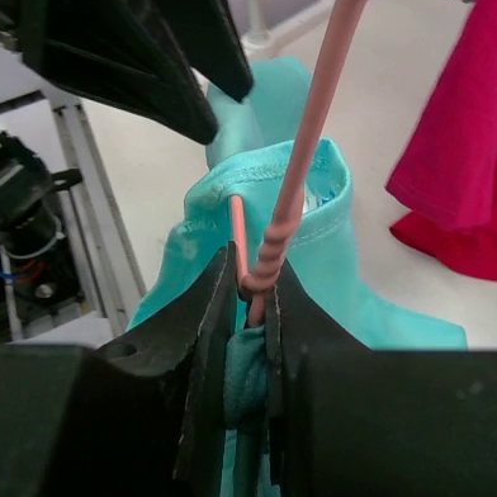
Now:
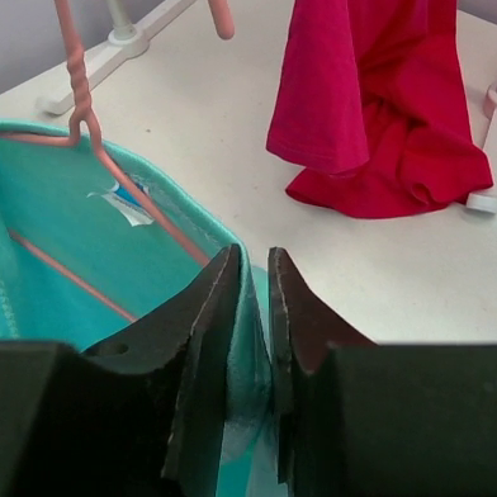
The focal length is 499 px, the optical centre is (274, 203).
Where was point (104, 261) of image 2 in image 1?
hidden
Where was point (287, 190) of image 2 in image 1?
[391, 228]
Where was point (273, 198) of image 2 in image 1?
[375, 233]
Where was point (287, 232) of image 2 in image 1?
[384, 272]
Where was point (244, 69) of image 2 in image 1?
[368, 93]
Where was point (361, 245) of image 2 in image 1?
[459, 303]
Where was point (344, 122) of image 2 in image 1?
[475, 178]
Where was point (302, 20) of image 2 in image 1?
[456, 69]
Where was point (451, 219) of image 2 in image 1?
out of view
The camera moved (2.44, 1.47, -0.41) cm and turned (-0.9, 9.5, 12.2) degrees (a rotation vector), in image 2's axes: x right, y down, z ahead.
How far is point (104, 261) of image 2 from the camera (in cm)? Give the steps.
Same point in image 1: hidden, so can't triangulate
Estimated depth ~ 21.3 cm
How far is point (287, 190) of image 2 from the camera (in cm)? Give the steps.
Same point in image 1: (391, 228)
Lens distortion: small
Without the rotation = (391, 228) rotated by (0.9, -9.5, -12.2) degrees = (309, 204)
Parallax in x = 309 - 287 = 22 px
Pixels from centre = 309 - 274 = 35 px
Depth = (focal length * move right - pixels from centre * move ahead) / parallax = (499 * 2.44 - 35 * (-0.41)) / 22 = (1217.56 - (-14.35)) / 22 = 1231.91 / 22 = 56.0 cm
